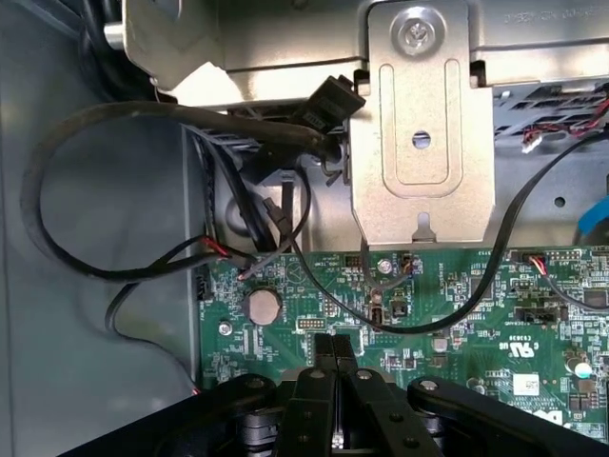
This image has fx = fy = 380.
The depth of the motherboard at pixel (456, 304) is 8.2 in.
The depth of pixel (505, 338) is 8.1 in.
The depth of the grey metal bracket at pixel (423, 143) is 5.2 in.
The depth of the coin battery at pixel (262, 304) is 8.6 in.
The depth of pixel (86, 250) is 5.4 in.
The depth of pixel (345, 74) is 5.3 in.
